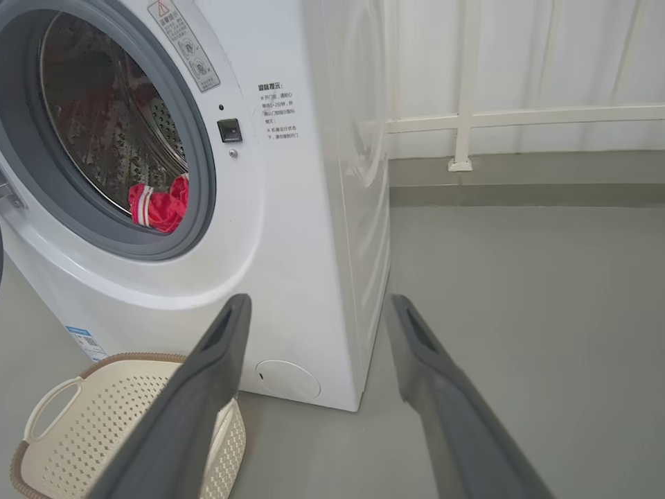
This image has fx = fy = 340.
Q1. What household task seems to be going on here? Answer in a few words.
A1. Doing the laundry

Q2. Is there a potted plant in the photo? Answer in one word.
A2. No

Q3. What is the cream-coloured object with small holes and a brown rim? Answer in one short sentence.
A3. It is a plastic laundry basket.

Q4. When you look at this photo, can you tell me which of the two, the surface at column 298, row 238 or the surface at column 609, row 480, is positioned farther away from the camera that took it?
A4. The surface at column 609, row 480

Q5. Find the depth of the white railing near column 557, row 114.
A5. 918 millimeters

